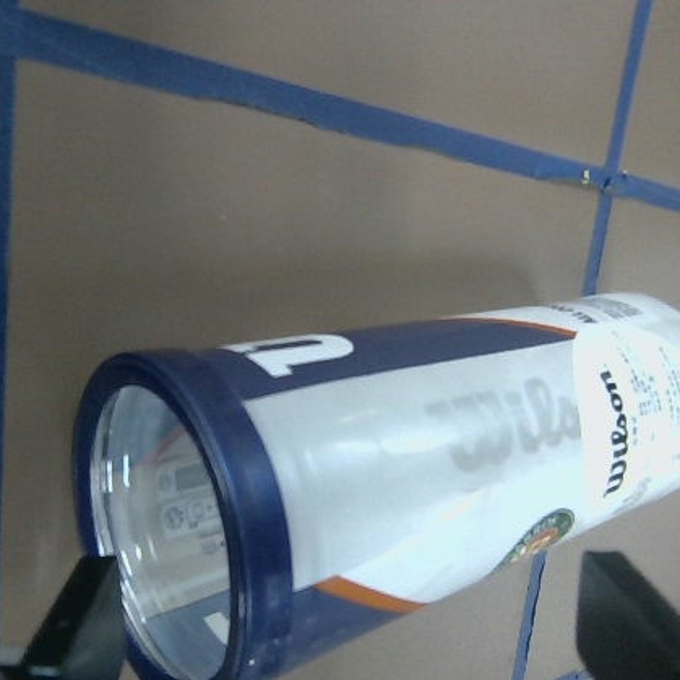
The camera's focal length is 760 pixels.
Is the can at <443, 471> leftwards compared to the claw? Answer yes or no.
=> No.
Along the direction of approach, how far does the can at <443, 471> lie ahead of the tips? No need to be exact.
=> 1 centimeter.
